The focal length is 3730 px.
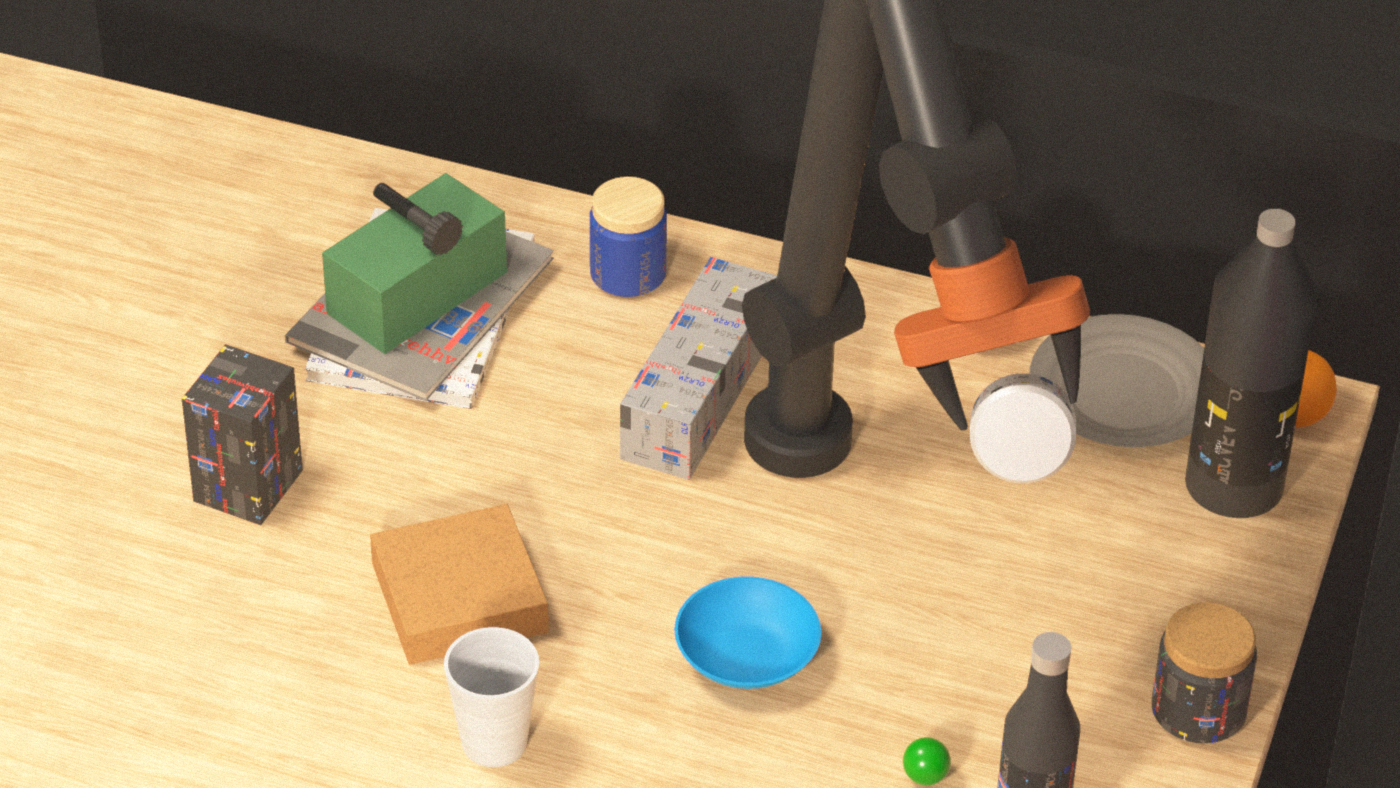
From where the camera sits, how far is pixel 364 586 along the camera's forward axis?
3.22m

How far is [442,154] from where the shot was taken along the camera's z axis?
12.907 ft

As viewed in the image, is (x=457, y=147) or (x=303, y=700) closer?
(x=303, y=700)

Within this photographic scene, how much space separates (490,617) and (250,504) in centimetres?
25.8

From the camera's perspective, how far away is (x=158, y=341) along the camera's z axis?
3.44 m

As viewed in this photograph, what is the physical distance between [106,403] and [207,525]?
0.18 metres

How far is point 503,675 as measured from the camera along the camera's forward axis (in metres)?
3.08

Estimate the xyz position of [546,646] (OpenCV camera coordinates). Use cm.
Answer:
(-13.0, 21.4, 317.2)

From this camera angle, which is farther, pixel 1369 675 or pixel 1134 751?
pixel 1369 675

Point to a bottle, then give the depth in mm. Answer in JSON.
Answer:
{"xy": [1252, 374], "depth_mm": 3172}

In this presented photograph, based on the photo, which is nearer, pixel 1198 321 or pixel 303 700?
pixel 303 700

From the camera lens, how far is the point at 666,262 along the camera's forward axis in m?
3.50

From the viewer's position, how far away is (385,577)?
3177 millimetres

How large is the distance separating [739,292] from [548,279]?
21.2 cm

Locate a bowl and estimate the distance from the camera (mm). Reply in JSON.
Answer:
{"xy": [747, 632], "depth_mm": 3181}

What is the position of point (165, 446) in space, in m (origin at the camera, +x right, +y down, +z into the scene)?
(-0.478, 0.047, 3.338)

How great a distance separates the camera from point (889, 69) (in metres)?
2.89

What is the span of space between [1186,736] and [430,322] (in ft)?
2.64

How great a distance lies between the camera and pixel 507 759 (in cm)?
307.1
